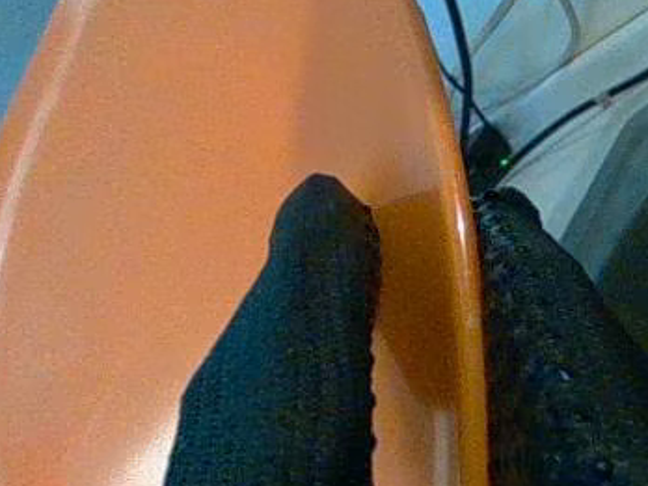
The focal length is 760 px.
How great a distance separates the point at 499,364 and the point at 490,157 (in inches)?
20.30

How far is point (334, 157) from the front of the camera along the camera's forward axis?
121 mm

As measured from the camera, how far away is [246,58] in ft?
0.489

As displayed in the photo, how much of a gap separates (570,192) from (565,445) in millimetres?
398

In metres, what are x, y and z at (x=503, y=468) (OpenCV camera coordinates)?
(0.016, 0.020, 0.070)

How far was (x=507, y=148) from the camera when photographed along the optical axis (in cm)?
57.7

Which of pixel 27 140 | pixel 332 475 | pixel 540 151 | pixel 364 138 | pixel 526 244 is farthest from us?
pixel 540 151

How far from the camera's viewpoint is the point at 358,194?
110mm

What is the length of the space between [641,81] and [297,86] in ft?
1.334

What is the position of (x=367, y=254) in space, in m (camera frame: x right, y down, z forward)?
(0.005, 0.001, 0.083)

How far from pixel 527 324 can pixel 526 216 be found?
0.062ft

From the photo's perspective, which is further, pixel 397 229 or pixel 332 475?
pixel 397 229

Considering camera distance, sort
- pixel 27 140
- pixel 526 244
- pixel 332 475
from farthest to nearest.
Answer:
pixel 27 140, pixel 526 244, pixel 332 475

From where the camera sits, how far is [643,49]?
468 mm

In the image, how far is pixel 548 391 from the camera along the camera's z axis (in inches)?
2.61

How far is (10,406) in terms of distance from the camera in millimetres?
231

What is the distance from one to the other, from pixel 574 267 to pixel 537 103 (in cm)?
50.2

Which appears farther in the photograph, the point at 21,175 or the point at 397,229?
the point at 21,175

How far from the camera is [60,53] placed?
0.233m

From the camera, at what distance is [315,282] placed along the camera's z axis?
0.075m

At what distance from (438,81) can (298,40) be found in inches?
1.84

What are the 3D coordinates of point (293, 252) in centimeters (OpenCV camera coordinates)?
(-0.3, 0.1, 7.9)

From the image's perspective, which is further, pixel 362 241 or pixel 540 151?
pixel 540 151
